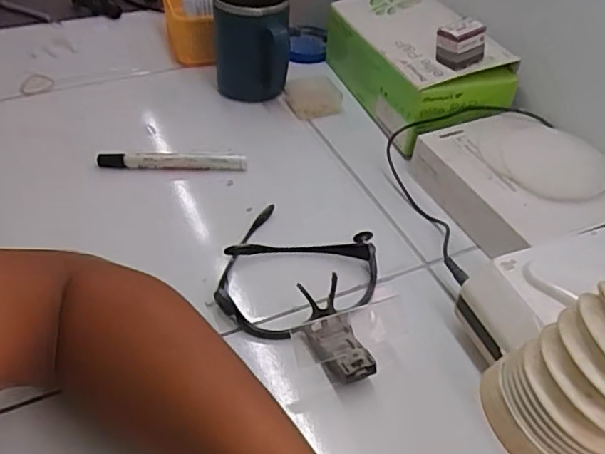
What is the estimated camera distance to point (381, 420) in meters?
0.393

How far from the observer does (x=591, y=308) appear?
24.3 centimetres

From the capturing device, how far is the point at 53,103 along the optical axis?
0.664 metres

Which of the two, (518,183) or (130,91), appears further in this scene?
(130,91)

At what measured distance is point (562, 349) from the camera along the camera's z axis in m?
0.245

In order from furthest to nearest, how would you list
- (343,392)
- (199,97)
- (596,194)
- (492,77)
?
(199,97) → (492,77) → (596,194) → (343,392)

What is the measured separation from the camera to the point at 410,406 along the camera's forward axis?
0.398m

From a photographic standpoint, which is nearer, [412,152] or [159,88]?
[412,152]

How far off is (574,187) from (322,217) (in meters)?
0.231

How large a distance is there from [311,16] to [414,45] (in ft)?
0.772

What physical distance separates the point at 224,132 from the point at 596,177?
15.86 inches

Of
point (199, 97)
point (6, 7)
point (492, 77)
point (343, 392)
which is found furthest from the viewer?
point (6, 7)

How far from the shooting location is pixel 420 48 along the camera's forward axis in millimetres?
578

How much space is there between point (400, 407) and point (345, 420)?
0.127 ft

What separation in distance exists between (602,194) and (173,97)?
1.599ft

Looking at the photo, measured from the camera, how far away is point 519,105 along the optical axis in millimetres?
593

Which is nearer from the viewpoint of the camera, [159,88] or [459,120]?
[459,120]

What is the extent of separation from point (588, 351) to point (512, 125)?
0.370 m

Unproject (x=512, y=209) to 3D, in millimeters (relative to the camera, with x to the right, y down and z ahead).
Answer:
(178, -15, 490)

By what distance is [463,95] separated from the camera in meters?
0.564

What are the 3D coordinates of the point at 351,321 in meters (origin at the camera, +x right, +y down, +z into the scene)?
(0.037, 0.072, 0.437)

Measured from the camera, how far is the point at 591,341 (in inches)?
9.25

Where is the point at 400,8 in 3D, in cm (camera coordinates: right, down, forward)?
(11.6, -25.9, 67.7)
